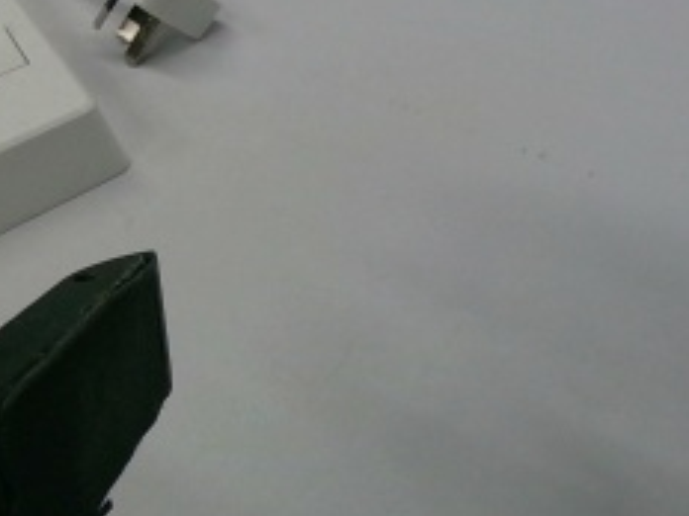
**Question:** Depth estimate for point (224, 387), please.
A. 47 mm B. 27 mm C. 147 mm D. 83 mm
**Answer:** C

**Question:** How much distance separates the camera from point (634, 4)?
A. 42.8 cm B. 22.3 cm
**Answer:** B

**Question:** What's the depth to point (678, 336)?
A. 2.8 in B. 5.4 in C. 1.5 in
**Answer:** B

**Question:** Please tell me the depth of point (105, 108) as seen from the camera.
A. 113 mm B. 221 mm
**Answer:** B

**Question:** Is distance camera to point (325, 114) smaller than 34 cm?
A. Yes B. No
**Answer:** A

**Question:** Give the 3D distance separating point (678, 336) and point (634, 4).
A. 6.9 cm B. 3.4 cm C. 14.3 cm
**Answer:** C

